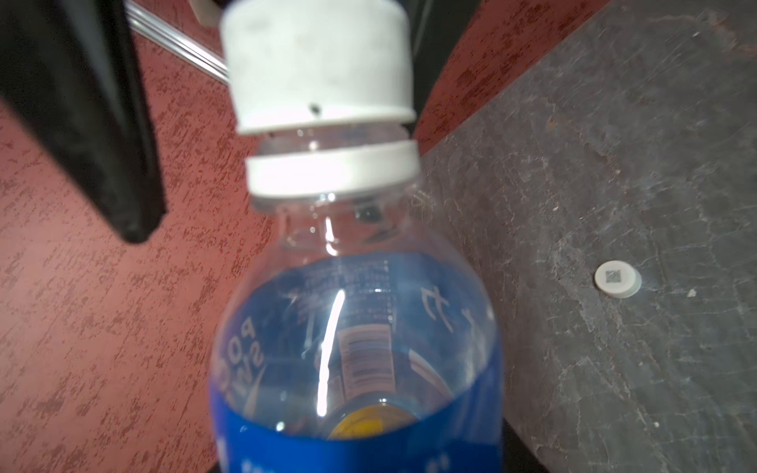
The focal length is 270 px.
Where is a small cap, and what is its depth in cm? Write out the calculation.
Position in the image: (617, 278)
Endpoints: (608, 295), (627, 263)
Apparent span = √((627 − 608)² + (295 − 263)²) = 37 px
Actual span ≈ 3.1 cm
Distance = focal length × actual span ÷ apparent span = 270 × 3.1 ÷ 37 = 22.6 cm
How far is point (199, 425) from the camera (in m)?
0.441
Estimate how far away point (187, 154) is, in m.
0.553
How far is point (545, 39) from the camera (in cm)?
48.1
